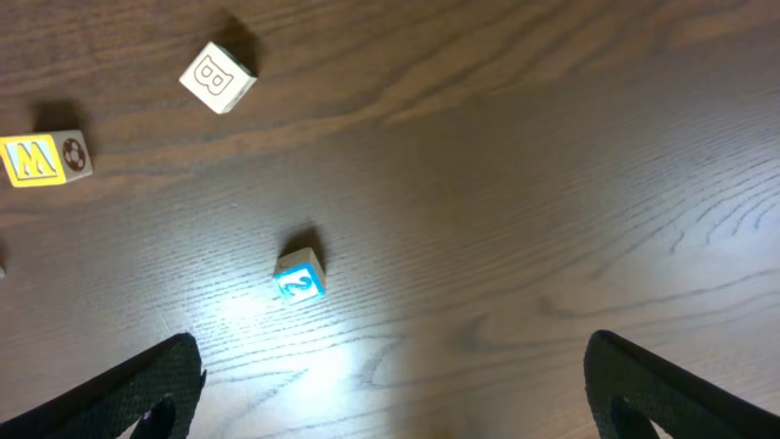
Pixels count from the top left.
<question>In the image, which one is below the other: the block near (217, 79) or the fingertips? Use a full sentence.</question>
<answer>The fingertips appear below the block near (217, 79) in the image.</answer>
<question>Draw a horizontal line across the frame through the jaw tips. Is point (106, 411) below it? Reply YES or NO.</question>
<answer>YES.</answer>
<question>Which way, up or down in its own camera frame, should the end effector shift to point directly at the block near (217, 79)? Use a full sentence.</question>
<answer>To be aimed dead at the block near (217, 79), I should move in my camera view up.</answer>
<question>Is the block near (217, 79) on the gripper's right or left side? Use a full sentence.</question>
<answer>Relative to my fingers, the block near (217, 79) is on my left.</answer>
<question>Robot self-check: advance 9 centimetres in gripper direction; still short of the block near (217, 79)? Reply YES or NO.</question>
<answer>YES</answer>
